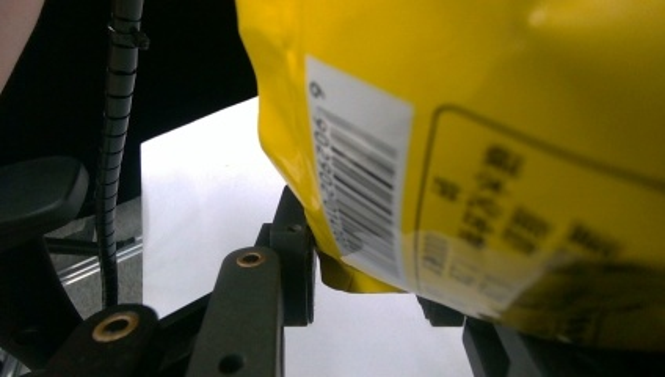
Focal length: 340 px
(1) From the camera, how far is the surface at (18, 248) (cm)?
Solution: 24.4 centimeters
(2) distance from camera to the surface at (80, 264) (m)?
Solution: 1.263 meters
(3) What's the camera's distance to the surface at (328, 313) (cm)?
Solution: 21.5 centimeters
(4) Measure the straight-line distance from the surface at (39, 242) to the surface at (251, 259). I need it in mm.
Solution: 279 millimeters
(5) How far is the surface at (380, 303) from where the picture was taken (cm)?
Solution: 21.2 centimeters
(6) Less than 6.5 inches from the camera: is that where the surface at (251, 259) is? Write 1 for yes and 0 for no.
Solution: 1
